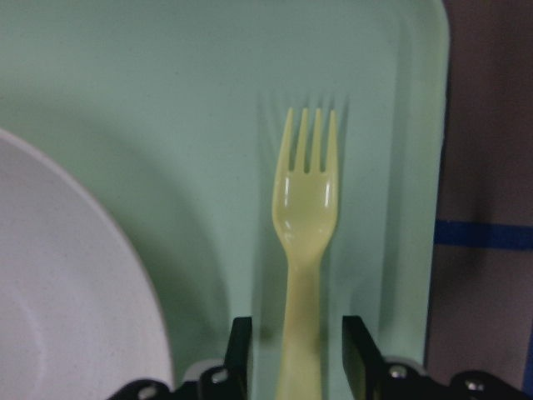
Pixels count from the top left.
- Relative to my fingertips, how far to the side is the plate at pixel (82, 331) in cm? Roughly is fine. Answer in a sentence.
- It's 9 cm left.
